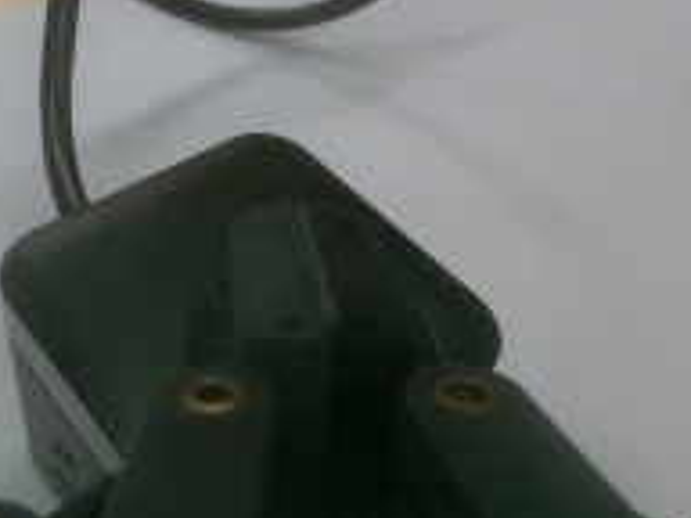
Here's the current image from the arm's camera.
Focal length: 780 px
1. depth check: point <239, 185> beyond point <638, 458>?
Nope.
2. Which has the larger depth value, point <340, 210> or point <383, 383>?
It would be point <340, 210>.
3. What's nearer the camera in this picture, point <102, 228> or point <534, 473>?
Point <534, 473>, I think.
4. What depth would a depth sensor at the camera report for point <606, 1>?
Somewhere near 12.6 in.
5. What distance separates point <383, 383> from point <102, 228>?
That's roughly 2.3 in.
